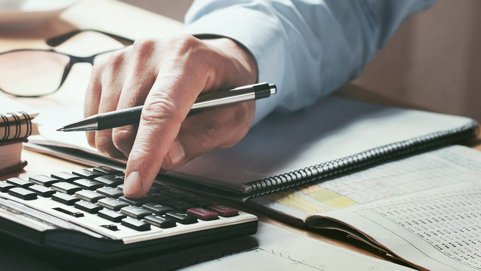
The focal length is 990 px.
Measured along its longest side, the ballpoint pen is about 0.136 m.
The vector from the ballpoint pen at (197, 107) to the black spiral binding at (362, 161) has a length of 0.117 m.
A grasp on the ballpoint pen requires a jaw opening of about 0.011 m.
